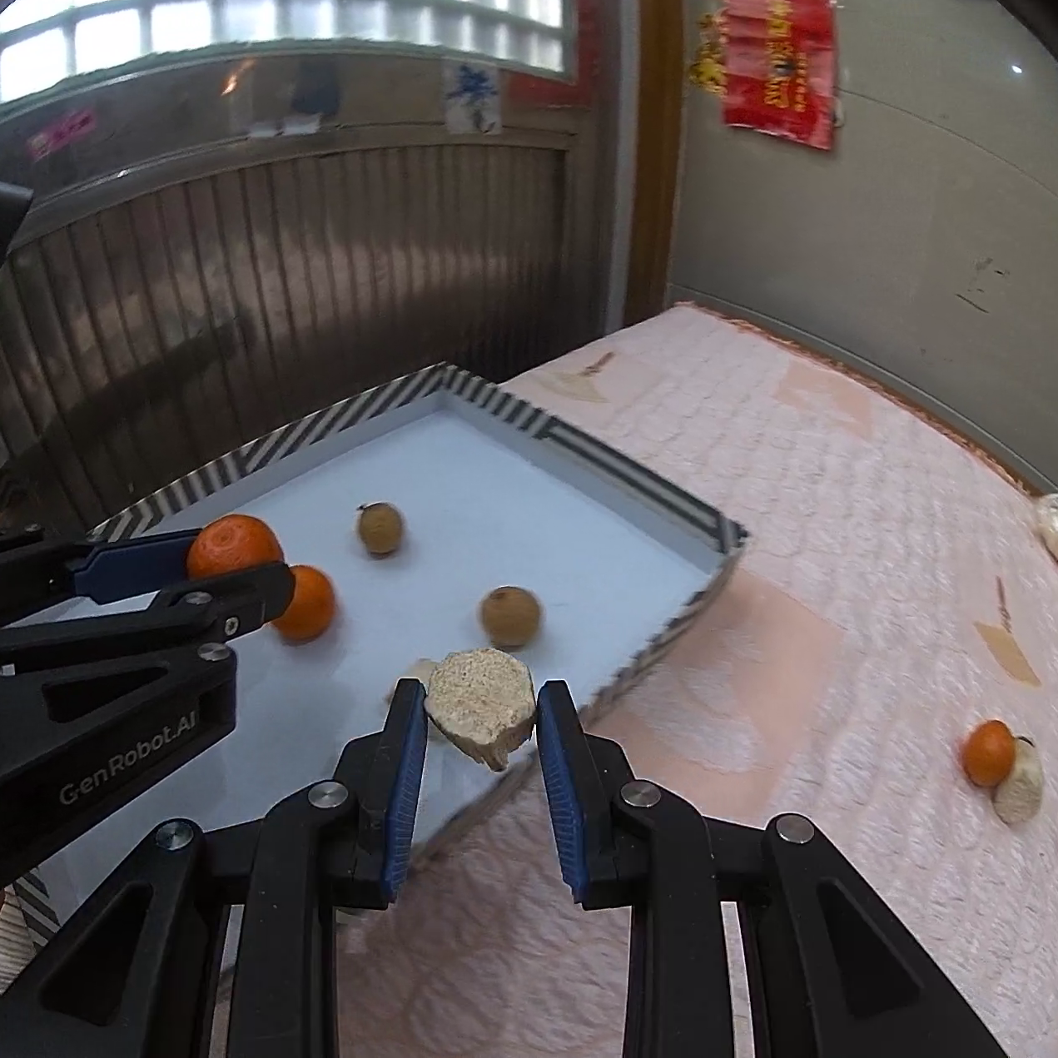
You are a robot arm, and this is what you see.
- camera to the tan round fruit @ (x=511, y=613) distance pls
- It's roughly 7.9 in from the lens.
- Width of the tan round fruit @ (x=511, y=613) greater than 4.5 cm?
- No.
